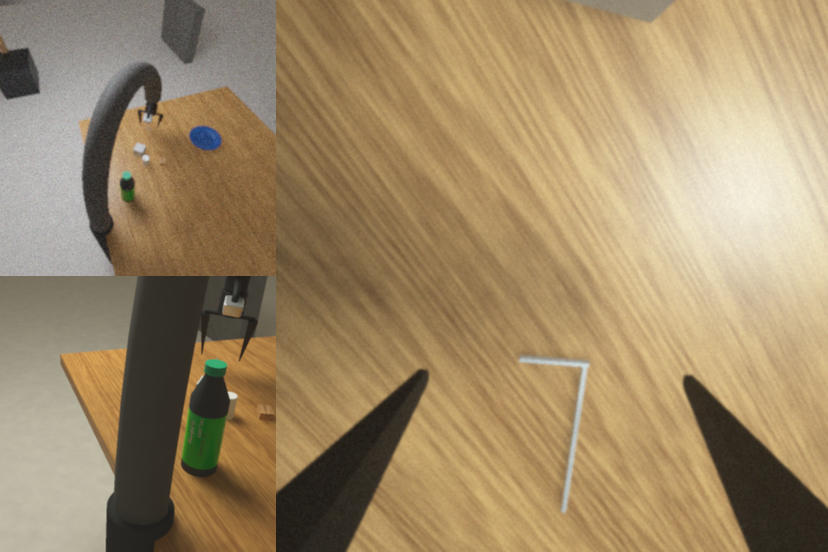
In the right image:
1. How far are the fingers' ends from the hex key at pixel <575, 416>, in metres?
0.060
